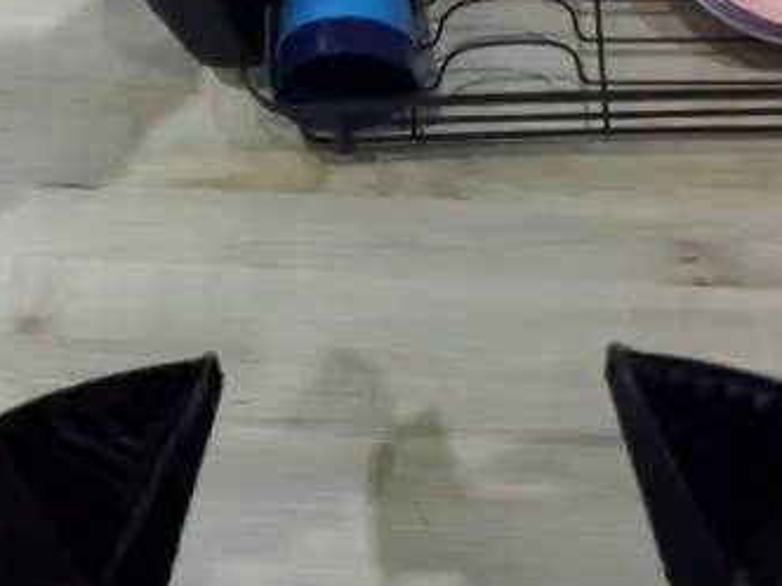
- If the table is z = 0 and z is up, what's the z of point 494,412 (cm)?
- It's 0.0 cm up.
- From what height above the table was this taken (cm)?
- It's 47.5 cm up.
